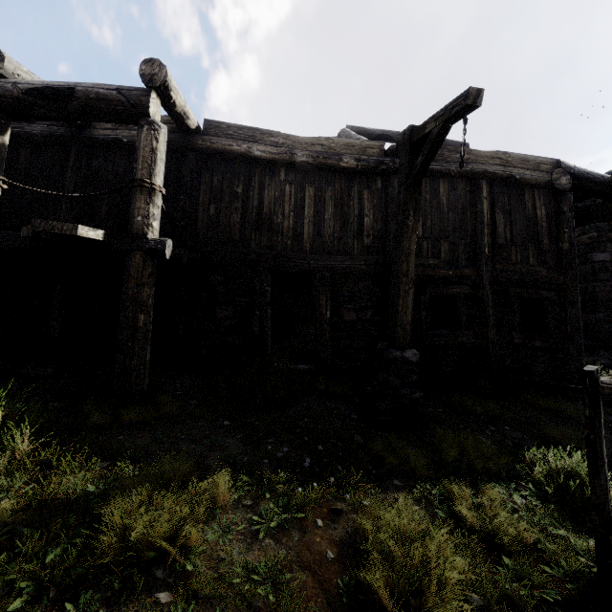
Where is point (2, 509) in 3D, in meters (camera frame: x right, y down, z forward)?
(-2.38, 1.59, 2.40)

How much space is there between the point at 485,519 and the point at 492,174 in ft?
25.5

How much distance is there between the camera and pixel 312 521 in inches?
113

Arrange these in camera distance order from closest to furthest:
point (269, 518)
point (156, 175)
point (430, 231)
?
point (269, 518)
point (156, 175)
point (430, 231)

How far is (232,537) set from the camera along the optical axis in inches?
102

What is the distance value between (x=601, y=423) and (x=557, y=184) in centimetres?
769

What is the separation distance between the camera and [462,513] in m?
3.11

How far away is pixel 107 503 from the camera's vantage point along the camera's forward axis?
99.0 inches

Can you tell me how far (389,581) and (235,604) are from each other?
3.62 ft

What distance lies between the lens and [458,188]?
7.73 m

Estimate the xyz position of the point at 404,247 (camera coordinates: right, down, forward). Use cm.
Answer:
(159, -96, 498)

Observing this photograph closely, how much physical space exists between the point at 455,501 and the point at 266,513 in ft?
6.32

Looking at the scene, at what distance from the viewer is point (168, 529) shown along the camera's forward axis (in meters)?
2.34

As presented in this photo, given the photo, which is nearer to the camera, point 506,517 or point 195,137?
point 506,517

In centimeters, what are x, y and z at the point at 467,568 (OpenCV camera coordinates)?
(125, 204, 238)

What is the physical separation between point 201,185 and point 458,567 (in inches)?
294

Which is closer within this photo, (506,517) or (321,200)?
(506,517)

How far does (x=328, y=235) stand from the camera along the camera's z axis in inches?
286

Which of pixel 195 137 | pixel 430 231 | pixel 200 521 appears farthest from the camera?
pixel 430 231

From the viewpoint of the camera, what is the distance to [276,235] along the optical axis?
7.09 m

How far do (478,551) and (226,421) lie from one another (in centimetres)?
326

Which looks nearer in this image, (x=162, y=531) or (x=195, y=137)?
(x=162, y=531)

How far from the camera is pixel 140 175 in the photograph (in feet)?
15.0
